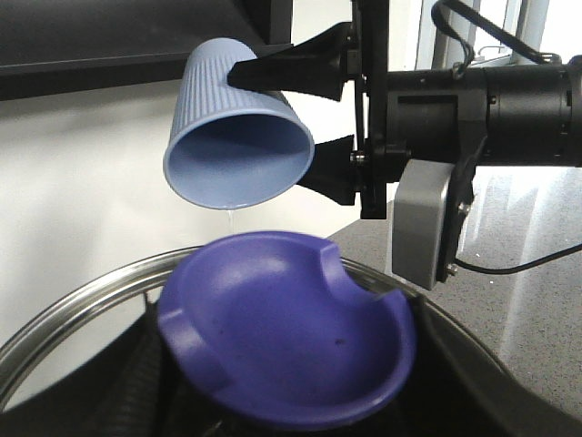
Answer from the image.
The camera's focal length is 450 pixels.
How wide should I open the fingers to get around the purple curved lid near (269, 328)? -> 2.1 inches.
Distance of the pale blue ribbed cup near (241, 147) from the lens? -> 12.2 inches.
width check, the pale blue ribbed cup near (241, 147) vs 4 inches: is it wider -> No.
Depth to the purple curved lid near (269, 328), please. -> 3.9 inches.
